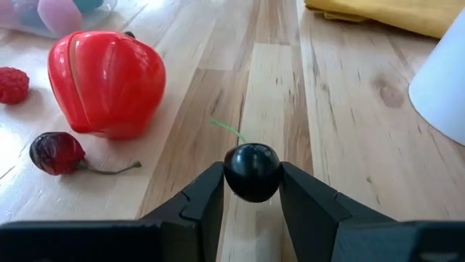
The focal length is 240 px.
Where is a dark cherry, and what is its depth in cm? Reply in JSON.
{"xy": [251, 172], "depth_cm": 9.4}
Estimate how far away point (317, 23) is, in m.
0.255
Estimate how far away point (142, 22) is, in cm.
24.8
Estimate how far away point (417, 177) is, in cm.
13.1
